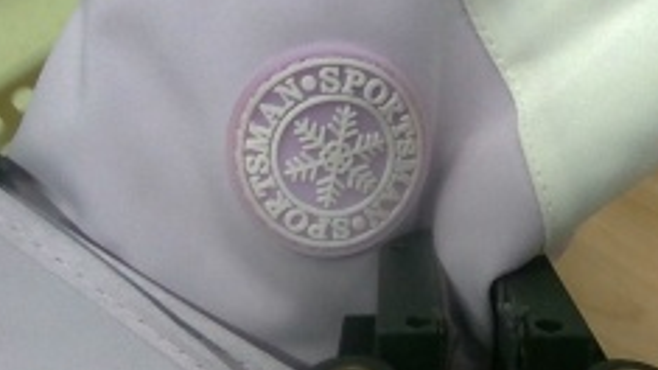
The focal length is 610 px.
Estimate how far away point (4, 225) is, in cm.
9.4
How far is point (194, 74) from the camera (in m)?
0.094
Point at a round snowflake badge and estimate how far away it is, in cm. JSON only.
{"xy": [326, 155], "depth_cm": 9.6}
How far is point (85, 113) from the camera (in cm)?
9.9
